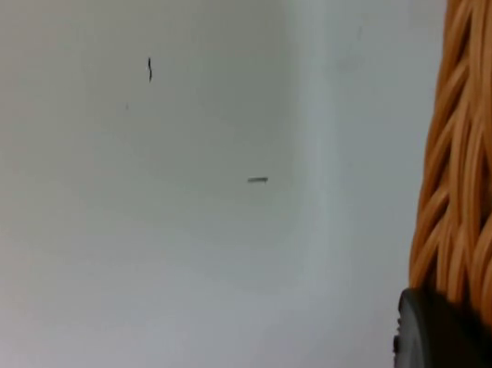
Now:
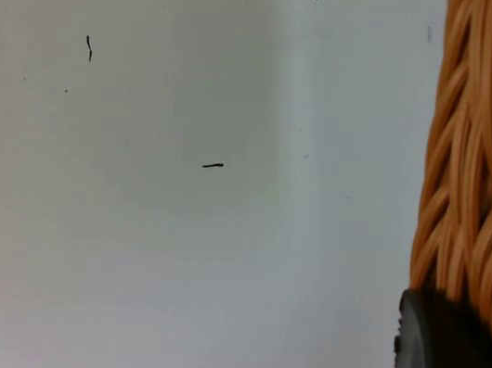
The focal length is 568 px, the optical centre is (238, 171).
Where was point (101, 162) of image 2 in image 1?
[156, 173]
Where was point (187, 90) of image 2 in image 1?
[236, 109]
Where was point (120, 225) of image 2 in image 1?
[170, 232]
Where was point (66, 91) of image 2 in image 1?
[128, 107]
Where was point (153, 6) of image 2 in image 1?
[208, 32]
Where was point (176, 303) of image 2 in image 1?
[219, 308]
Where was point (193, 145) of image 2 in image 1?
[239, 159]
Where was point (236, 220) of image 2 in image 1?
[276, 231]
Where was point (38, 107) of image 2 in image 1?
[103, 121]
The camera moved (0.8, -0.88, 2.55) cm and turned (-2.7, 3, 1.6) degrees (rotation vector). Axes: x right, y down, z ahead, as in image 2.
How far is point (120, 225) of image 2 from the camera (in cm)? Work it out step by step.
Same point in image 1: (170, 232)
Lens distortion: small
Without the rotation = (170, 232) rotated by (2.7, -3, -1.6) degrees = (141, 208)
Shift in x = 141 - 120 = 21 px
Pixels from centre = 141 - 238 = -97 px
Depth = (focal length * move right - pixels from centre * move ahead) / shift = (568 * 0.8 - (-97) * 2.55) / 21 = (454.4 - (-247.35)) / 21 = 701.75 / 21 = 33.4 cm
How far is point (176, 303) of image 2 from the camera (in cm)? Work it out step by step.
Same point in image 1: (219, 308)
Lens distortion: small
Without the rotation = (219, 308) rotated by (2.7, -3, -1.6) degrees = (193, 281)
Shift in y = 281 - 303 = -22 px
Pixels from centre = 281 - 171 = 110 px
Depth = (focal length * move down - pixels from centre * move ahead) / shift = (568 * (-0.88) - 110 * 2.55) / (-22) = (-499.84 - 280.5) / (-22) = -780.34 / (-22) = 35.5 cm
